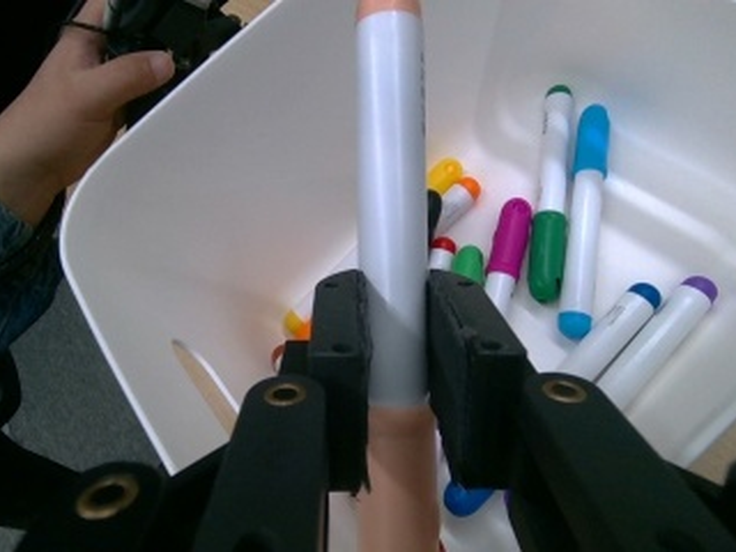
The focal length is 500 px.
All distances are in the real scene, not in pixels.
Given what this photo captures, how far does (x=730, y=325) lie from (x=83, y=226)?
0.27 meters

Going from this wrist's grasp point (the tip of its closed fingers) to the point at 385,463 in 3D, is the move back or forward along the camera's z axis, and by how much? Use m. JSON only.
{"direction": "back", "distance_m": 0.023}

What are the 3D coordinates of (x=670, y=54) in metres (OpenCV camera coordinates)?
(0.139, -0.102, 0.232)

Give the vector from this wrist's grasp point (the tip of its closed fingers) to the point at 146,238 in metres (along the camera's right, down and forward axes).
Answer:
(-0.092, -0.021, 0.081)

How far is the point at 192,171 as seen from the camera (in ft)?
0.65

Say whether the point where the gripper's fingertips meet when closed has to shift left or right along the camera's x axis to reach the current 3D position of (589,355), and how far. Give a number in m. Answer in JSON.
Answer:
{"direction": "right", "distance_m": 0.095}

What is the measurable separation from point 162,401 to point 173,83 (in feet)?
0.73

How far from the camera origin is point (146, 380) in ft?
0.46

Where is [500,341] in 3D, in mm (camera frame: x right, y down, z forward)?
(19, 10, 75)

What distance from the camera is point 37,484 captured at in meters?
0.43

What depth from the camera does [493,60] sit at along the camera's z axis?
27.3 centimetres

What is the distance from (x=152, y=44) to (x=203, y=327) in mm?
182

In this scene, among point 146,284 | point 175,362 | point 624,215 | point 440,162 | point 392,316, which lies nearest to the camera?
point 392,316

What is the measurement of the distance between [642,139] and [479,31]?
103mm

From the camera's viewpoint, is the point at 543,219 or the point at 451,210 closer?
the point at 543,219

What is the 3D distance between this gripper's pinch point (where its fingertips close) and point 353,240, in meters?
0.18

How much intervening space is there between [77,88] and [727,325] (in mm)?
351

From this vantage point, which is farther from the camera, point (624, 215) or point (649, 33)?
point (624, 215)

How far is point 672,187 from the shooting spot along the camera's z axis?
0.26 metres

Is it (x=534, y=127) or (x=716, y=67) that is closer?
(x=716, y=67)

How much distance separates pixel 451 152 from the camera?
0.30 meters

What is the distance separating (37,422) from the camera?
103.1 cm

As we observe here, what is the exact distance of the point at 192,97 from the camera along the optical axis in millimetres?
182

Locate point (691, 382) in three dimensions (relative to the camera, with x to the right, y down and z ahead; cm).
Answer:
(14.2, 4.7, 22.4)

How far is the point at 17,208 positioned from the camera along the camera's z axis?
29.1cm

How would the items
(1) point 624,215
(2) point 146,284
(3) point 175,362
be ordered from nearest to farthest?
1. (3) point 175,362
2. (2) point 146,284
3. (1) point 624,215

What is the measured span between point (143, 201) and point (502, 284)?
167 millimetres
